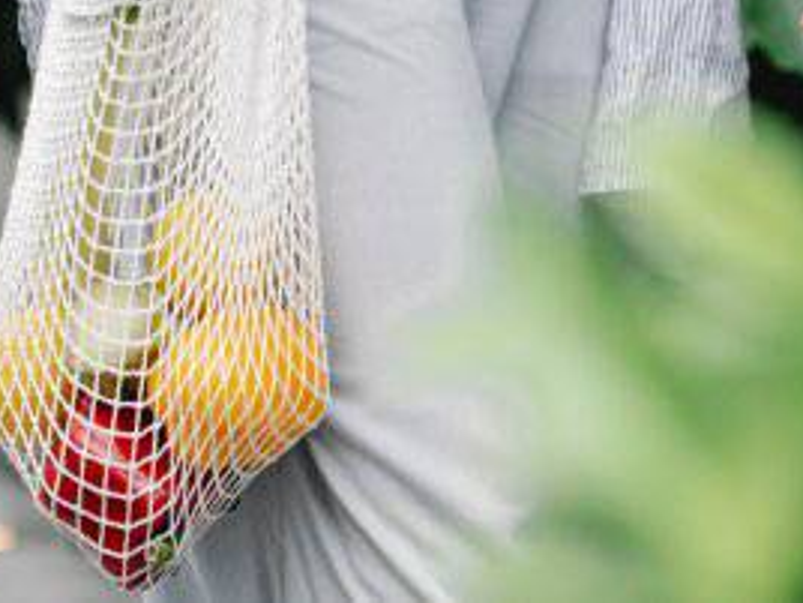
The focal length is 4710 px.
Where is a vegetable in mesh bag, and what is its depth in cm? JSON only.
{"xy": [157, 253], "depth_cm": 236.6}
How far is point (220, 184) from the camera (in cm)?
236.6
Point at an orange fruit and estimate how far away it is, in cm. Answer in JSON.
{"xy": [238, 388], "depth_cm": 234.3}
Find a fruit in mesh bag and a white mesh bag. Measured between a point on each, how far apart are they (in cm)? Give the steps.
Fruit in mesh bag: at (115, 487), depth ≈ 236.1 cm
White mesh bag: at (175, 133), depth ≈ 237.2 cm
Offset in the image plane ≈ 17.9 cm
Depth offset = 237.2 - 236.1 = 1.1 cm
Straight-line distance = √(offset in the image plane² + depth offset²) = √(17.9² + 1.1²) = 17.9 cm
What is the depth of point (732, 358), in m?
1.222
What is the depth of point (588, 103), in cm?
260.2
